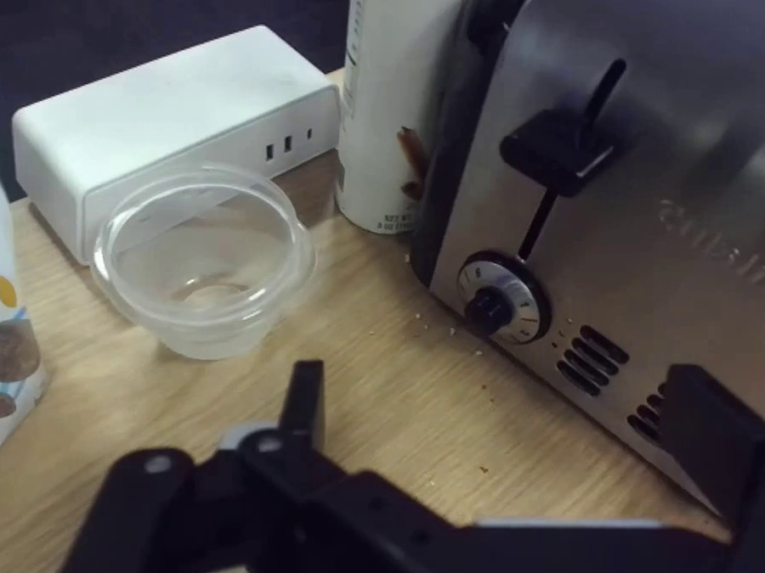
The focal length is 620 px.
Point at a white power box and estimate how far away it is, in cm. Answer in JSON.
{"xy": [232, 104], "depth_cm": 34.7}
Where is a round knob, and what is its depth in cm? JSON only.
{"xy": [489, 312], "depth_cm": 28.5}
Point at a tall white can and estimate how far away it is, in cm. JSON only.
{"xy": [399, 28], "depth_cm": 27.0}
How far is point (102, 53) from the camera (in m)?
1.77
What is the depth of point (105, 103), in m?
0.34
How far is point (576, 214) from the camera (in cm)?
24.1
